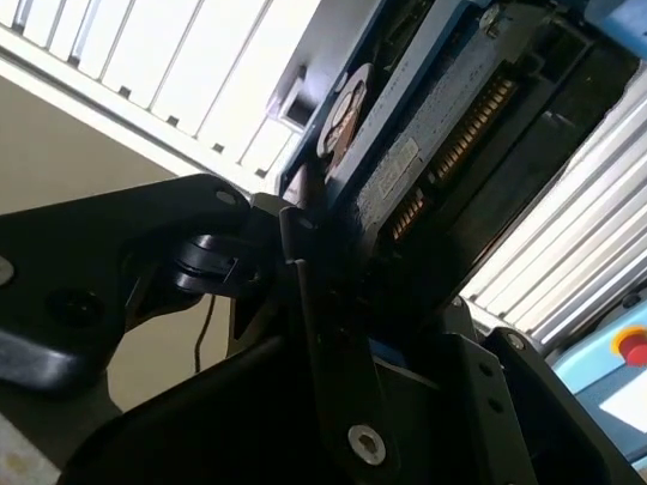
Of point column 384, row 59 and point column 328, row 344, the camera is closer to point column 328, row 344.
The camera is separated from point column 487, row 419 by 3.2 in.
From where the picture was taken, point column 473, row 85 is about 3.9 in away.
Point column 495, row 59 lies at a distance from point column 487, row 419 of about 2.7 in.
Relative to the camera, point column 495, row 59 sits at a depth of 3.7 in.
In the real scene, point column 473, row 85 and point column 508, row 74 are separated by 0.3 in, point to point.
